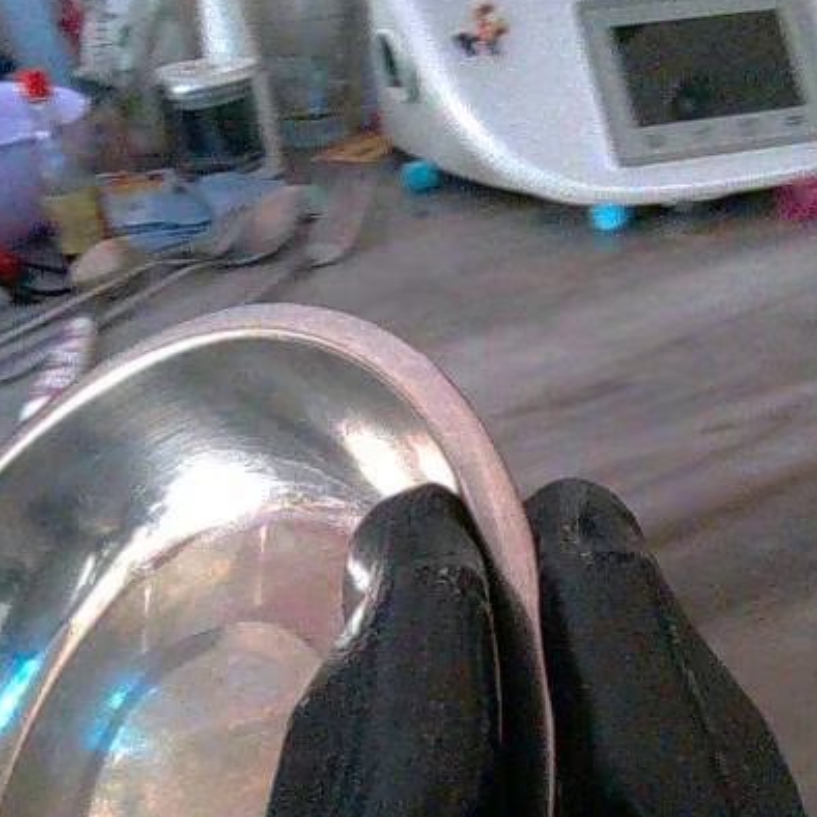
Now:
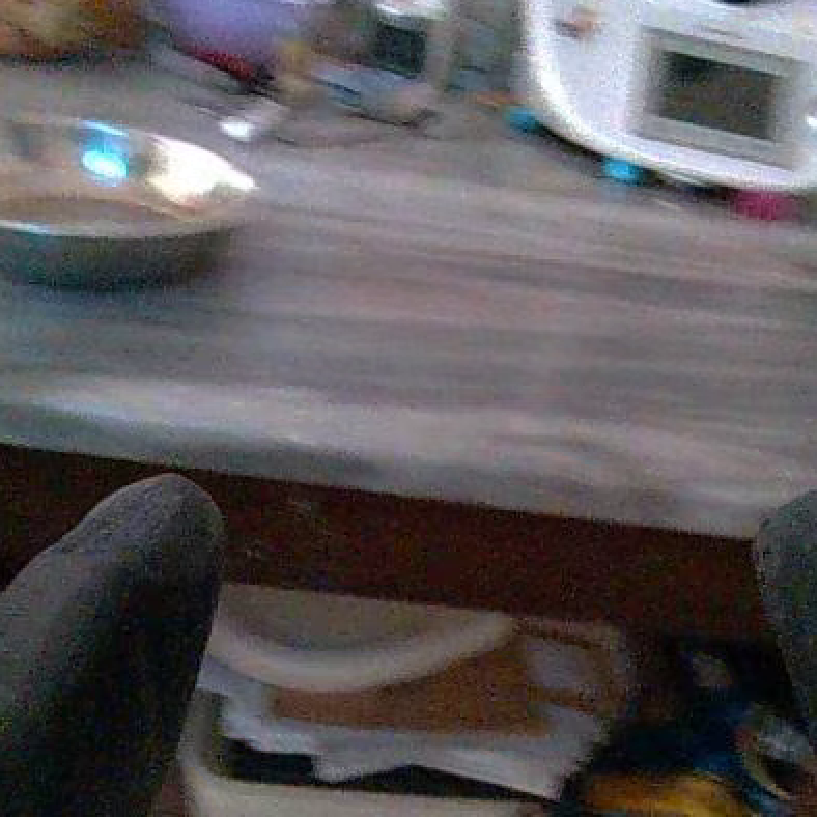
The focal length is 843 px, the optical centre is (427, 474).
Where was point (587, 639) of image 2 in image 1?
hidden
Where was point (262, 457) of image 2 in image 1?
out of view
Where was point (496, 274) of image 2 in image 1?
hidden
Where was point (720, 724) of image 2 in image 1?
out of view
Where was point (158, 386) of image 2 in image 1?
out of view
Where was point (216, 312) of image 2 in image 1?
out of view
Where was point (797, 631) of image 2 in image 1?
on the gripper
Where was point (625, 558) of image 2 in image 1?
out of view
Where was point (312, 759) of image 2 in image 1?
out of view
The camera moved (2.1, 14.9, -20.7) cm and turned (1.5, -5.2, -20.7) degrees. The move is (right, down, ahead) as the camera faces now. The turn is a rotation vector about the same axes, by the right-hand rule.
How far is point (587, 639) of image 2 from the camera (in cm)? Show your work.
Same point in image 1: hidden, so can't triangulate
Estimated depth ≈ 84.6 cm
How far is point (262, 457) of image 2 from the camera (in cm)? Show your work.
Same point in image 1: out of view, so can't triangulate
Estimated depth ≈ 24.9 cm
